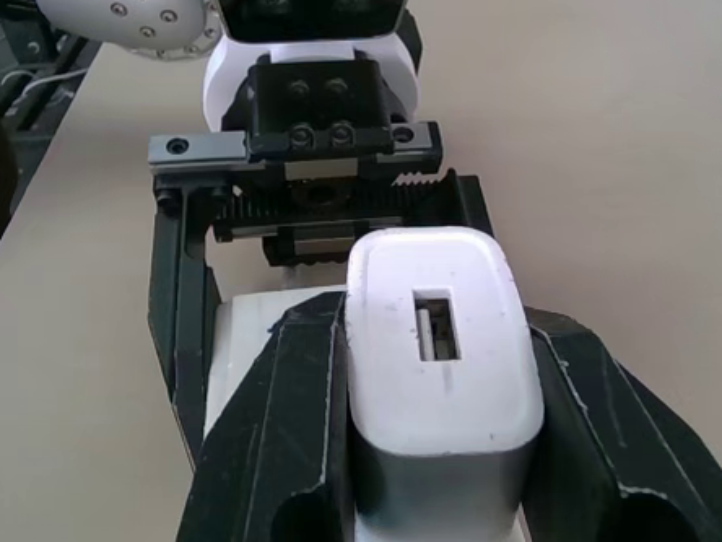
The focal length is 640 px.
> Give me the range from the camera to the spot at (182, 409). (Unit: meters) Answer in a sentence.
The z-distance from the camera to the spot at (182, 409) is 0.130 metres.
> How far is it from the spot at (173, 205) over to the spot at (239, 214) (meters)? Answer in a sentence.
The distance from the spot at (173, 205) to the spot at (239, 214) is 0.022 metres.
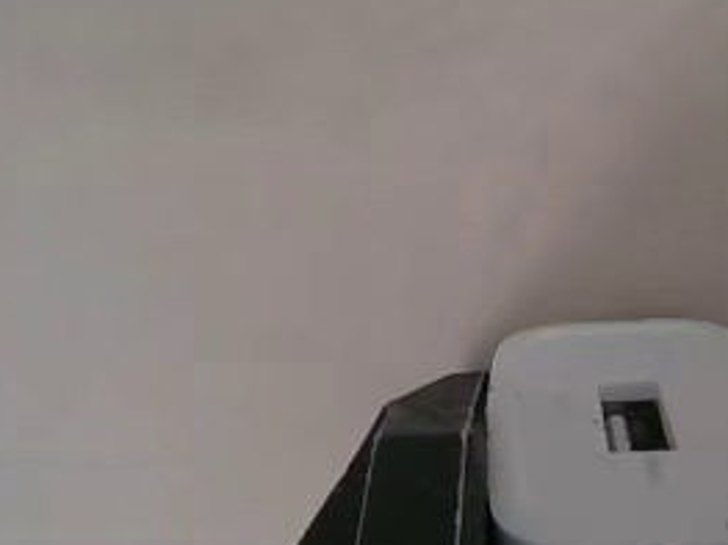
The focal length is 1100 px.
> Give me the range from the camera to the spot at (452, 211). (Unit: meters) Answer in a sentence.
The z-distance from the camera to the spot at (452, 211) is 0.092 metres.
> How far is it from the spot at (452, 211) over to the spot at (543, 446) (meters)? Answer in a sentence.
The distance from the spot at (452, 211) to the spot at (543, 446) is 0.024 metres.
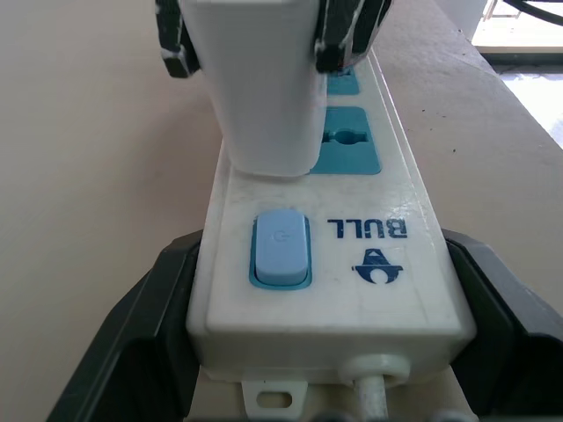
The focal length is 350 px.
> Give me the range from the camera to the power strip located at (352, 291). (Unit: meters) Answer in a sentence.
The z-distance from the camera to the power strip located at (352, 291) is 0.071 metres.
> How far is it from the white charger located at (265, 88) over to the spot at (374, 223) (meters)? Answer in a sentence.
The distance from the white charger located at (265, 88) to the spot at (374, 223) is 0.040 metres.
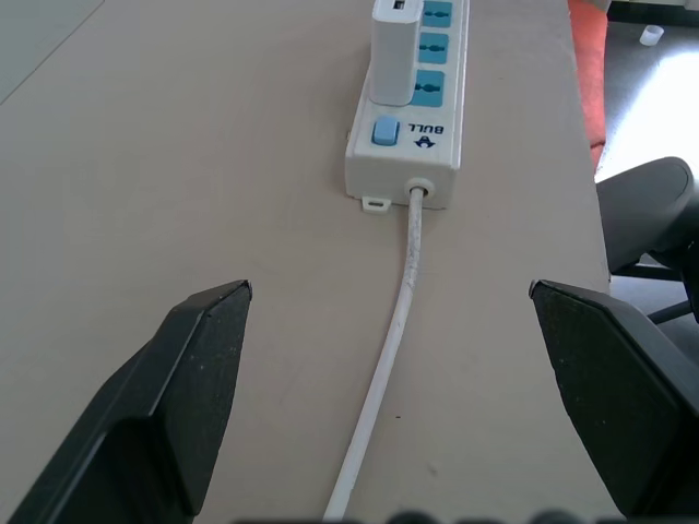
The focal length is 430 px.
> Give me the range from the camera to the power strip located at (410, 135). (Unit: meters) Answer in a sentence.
The z-distance from the camera to the power strip located at (410, 135) is 0.221 metres.
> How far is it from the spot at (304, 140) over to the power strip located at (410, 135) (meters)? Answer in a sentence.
The distance from the spot at (304, 140) to the power strip located at (410, 135) is 0.077 metres.
